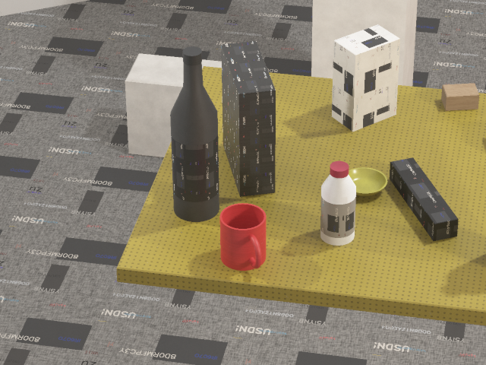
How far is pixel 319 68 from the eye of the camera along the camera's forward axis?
4342 mm

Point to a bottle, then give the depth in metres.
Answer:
(194,145), 2.706 metres

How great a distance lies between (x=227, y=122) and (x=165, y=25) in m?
2.365

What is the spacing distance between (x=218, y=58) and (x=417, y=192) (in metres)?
2.318

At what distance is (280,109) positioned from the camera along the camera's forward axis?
307.8 cm

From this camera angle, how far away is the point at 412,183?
2.816 meters

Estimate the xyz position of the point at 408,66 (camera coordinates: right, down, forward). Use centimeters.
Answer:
(43.7, -30.5, 446.9)

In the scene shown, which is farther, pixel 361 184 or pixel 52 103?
pixel 52 103

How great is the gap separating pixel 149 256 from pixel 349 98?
0.506m

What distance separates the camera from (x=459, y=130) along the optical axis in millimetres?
3015

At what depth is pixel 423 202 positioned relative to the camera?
2.771 meters

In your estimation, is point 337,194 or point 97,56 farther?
point 97,56

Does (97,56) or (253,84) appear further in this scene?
(97,56)

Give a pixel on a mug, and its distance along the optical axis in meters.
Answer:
(243, 236), 2.645 meters

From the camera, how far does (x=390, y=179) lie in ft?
9.461

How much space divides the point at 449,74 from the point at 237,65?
7.376 feet

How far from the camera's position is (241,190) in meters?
2.842

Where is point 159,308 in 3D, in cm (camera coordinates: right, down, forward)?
(-20.0, 30.2, 408.0)

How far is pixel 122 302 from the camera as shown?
4100 millimetres
